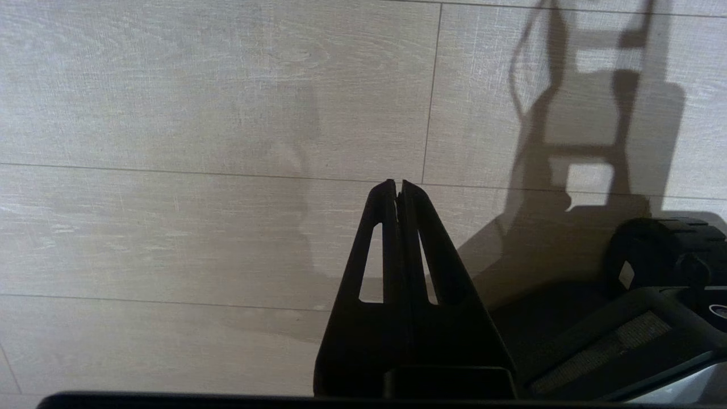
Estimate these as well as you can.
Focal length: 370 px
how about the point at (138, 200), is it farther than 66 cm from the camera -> no
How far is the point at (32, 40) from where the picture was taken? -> approx. 39.6 cm
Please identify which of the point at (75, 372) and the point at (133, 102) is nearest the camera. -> the point at (133, 102)
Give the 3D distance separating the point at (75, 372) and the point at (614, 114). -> approx. 85.7 cm
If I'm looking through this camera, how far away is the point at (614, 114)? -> approx. 41.2 cm
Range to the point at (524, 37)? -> approx. 38.4 cm
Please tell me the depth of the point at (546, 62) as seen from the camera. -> approx. 39.3 cm
